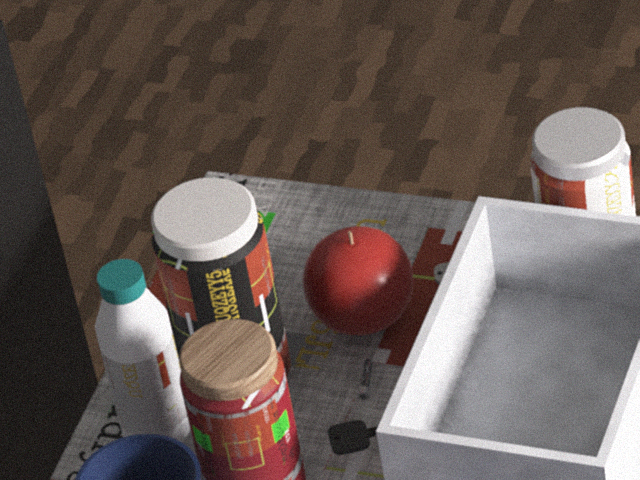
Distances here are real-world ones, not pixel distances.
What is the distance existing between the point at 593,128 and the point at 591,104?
1525mm

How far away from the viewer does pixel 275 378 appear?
184.4 centimetres

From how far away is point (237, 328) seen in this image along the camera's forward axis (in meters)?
1.858

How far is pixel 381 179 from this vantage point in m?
3.448

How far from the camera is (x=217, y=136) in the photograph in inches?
139.64

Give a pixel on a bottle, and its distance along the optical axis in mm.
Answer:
[139, 354], 1910 mm

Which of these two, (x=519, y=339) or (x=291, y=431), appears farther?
(x=519, y=339)

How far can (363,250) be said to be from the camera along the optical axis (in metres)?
1.987

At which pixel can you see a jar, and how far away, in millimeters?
(239, 404), 1832 millimeters

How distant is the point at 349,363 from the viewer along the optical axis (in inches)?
79.05

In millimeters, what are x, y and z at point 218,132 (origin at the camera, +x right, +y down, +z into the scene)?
(-123, -131, 3552)

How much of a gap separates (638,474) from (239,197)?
1.037ft

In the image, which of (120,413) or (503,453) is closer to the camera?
(503,453)

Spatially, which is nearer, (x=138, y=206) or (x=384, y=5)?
(x=138, y=206)

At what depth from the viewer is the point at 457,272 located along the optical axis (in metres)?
1.945

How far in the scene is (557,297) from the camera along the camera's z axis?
79.67 inches

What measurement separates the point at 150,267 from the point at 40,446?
1.084 m

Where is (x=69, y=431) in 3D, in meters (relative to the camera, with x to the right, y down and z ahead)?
(-0.203, 0.155, 2.364)

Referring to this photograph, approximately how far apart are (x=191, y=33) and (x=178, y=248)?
183.1 cm
